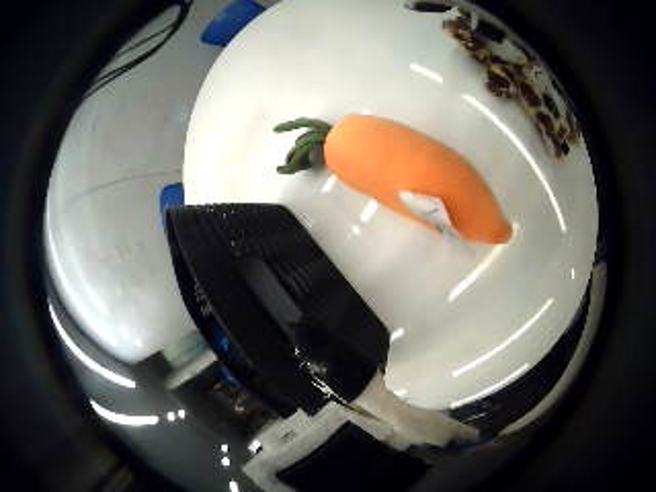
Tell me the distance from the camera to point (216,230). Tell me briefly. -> The camera's distance to point (216,230) comes out to 10.5 cm.
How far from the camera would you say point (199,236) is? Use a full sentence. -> From where the picture was taken, point (199,236) is about 9.2 cm away.
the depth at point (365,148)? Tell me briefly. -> The distance between the lens and point (365,148) is 8.6 cm.
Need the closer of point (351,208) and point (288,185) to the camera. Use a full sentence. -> Of point (351,208) and point (288,185), the one in front from the camera's view is point (351,208).
